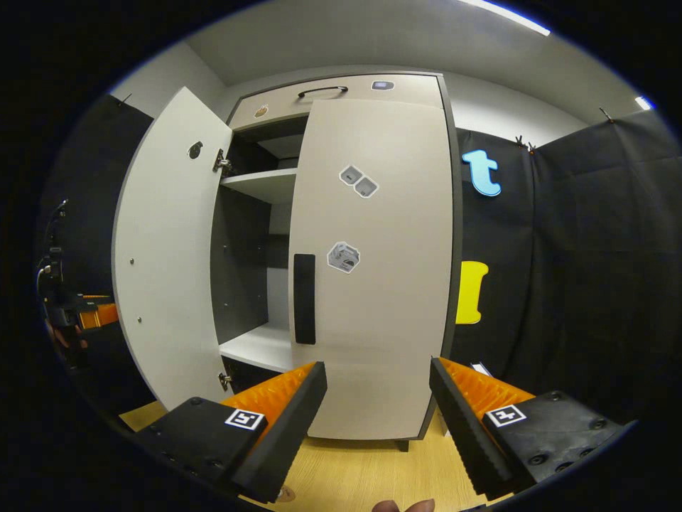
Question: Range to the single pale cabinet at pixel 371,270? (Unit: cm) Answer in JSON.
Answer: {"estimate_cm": 33.1}

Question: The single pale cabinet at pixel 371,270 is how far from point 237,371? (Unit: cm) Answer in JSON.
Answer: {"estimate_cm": 47.7}

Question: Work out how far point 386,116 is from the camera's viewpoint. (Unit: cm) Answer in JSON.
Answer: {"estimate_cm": 33.2}

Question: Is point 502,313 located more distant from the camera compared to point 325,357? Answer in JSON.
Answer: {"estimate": true}

